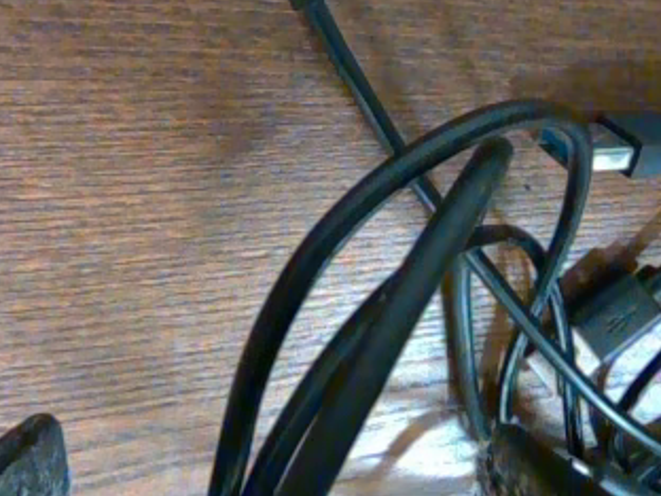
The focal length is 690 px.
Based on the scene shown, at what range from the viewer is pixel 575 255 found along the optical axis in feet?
0.500

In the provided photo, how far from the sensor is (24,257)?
117 mm

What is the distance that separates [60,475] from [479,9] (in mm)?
104

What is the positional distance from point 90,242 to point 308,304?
4.3 cm

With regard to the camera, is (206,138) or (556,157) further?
(556,157)

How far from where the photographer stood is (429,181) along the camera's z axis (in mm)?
133

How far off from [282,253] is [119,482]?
0.189 feet

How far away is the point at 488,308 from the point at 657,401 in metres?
0.060

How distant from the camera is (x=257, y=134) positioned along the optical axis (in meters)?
0.121

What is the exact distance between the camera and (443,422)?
159 millimetres

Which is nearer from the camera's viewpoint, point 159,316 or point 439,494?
point 159,316

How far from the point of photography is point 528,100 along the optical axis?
0.123 meters

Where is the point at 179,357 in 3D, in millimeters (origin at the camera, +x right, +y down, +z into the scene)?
(-29, 21, 133)

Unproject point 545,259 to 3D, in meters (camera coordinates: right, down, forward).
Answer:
(0.044, 0.002, 0.144)

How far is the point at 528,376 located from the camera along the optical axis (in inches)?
6.32

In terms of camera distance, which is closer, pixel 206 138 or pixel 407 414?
pixel 206 138

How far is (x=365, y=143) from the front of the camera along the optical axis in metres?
0.129
